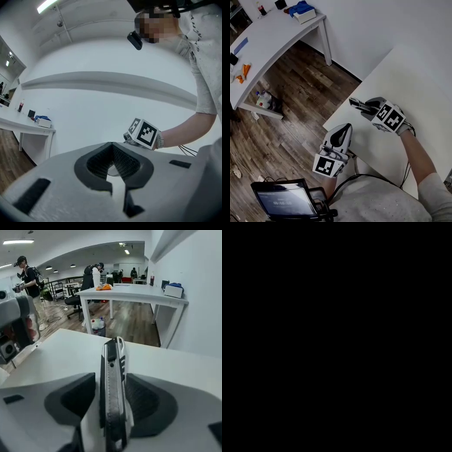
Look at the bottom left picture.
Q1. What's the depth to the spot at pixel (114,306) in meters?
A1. ~2.55m

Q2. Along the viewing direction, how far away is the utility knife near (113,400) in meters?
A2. ~0.09m

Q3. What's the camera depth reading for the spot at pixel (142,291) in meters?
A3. ~0.67m

